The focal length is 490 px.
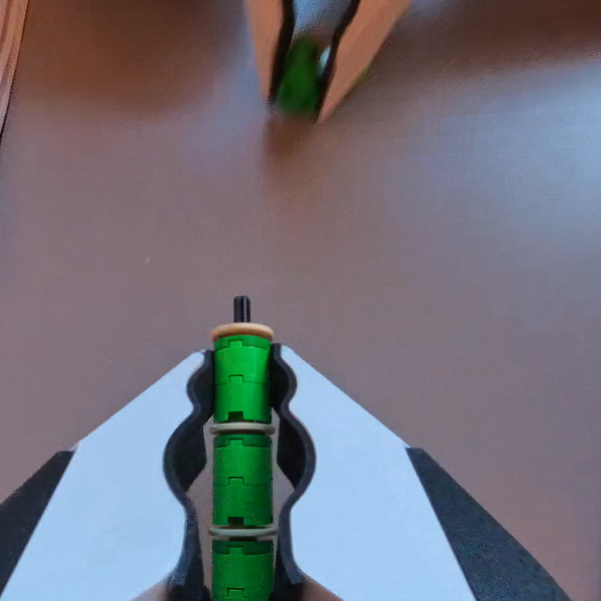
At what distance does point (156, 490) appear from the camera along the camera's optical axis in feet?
0.26

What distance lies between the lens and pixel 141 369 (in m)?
0.18

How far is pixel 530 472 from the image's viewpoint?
172mm

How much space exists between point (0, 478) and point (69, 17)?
0.638 feet

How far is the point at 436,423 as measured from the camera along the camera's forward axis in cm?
17.6

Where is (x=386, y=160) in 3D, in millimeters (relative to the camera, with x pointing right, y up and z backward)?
(31, 50, -212)

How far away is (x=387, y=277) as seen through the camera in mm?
195

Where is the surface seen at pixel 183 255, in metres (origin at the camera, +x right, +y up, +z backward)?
(-0.047, 0.015, -0.194)

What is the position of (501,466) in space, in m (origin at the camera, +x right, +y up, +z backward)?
(0.069, -0.060, -0.172)

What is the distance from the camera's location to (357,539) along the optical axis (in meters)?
0.07

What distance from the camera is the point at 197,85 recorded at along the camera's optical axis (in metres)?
0.22

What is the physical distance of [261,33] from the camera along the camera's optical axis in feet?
0.64

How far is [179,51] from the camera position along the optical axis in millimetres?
225
